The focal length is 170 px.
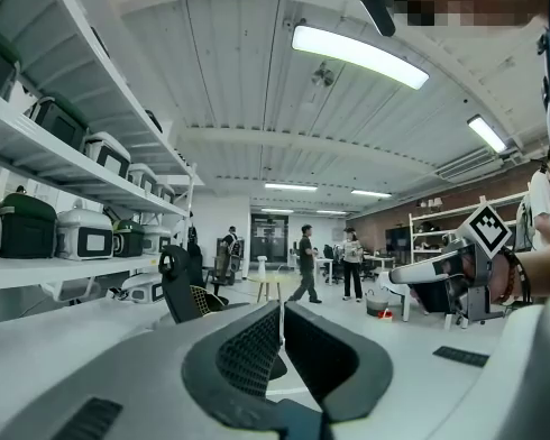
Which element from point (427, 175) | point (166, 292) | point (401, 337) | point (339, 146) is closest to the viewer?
point (166, 292)

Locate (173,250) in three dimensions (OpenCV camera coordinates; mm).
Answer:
(-539, 163, 825)

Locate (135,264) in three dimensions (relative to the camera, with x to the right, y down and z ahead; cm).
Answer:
(-82.8, 26.1, 83.4)

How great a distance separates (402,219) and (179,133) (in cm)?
617.8

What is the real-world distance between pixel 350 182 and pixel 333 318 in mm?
3521

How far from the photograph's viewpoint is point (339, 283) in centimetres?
489.9

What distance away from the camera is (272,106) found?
202.0 centimetres

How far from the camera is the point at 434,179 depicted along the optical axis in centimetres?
336.0

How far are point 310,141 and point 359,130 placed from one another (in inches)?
32.46

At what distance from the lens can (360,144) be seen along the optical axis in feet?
8.941

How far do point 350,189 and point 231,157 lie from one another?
11.505ft

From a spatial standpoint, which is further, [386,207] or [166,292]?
[386,207]

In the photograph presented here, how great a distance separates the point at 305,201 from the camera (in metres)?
5.520

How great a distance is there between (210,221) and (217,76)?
4.208 m

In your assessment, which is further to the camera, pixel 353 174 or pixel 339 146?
pixel 353 174

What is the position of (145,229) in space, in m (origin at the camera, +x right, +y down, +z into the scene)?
(-1.088, 0.079, 1.239)

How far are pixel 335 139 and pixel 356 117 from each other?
62.5cm

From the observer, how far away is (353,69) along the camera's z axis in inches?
52.20

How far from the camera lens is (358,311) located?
2645 mm

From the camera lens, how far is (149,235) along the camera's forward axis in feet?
4.127

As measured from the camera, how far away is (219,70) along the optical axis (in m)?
1.444

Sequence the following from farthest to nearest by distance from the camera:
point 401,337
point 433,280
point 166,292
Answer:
point 401,337, point 166,292, point 433,280
